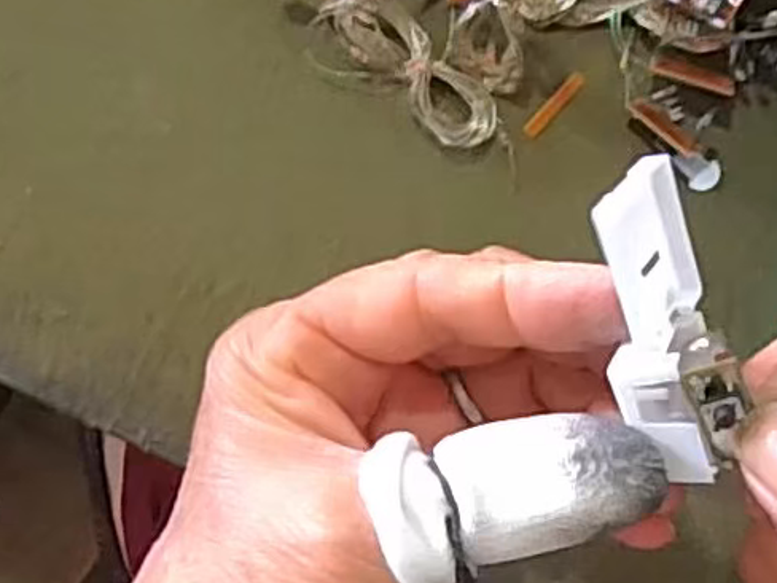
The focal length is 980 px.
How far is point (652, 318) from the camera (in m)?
0.15
